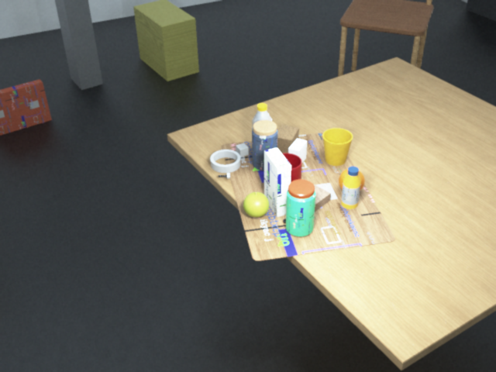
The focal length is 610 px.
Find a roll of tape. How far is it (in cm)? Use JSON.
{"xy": [225, 167], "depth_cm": 187.2}
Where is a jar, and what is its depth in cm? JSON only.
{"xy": [263, 141], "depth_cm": 181.8}
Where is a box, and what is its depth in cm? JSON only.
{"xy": [277, 180], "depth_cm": 163.8}
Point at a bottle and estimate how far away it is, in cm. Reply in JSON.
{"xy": [351, 188], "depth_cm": 169.1}
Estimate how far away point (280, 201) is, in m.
1.681
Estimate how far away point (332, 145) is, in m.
1.849
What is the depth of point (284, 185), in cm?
165.4
